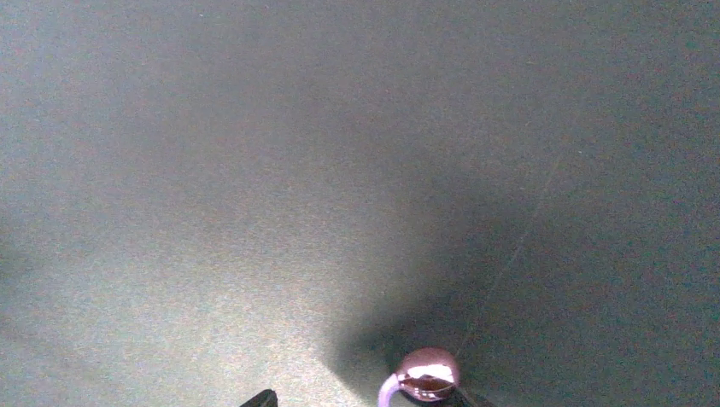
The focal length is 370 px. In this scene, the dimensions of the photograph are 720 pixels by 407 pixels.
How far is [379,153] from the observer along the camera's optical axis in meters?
0.134

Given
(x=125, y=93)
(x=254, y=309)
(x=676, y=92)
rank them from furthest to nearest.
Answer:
(x=125, y=93) > (x=254, y=309) > (x=676, y=92)

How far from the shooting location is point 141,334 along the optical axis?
6.07 inches

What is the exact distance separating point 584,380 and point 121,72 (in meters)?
0.224

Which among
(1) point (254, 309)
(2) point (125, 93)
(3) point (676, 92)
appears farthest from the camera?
(2) point (125, 93)

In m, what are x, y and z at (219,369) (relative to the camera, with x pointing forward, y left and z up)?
(0.142, 0.055, -0.065)

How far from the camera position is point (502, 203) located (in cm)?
12.1

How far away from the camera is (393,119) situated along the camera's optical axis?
5.29 inches

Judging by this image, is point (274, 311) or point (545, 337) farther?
point (274, 311)

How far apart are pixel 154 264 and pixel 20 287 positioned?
8.2 cm

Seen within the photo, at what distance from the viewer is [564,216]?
115 mm

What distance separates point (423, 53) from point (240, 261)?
0.105m

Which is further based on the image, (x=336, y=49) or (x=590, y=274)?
(x=336, y=49)

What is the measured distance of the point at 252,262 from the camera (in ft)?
0.471

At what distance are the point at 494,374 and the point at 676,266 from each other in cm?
6.1

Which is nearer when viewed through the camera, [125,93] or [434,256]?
[434,256]

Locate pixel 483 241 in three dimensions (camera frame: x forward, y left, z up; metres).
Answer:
(0.121, -0.040, -0.012)

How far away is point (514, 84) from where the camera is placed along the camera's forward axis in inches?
4.88

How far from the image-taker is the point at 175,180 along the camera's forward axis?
6.24 inches

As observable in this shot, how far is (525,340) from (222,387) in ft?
0.365

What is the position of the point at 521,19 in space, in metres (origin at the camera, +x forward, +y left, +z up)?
(0.126, -0.055, 0.063)

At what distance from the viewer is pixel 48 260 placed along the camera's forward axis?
0.571 feet
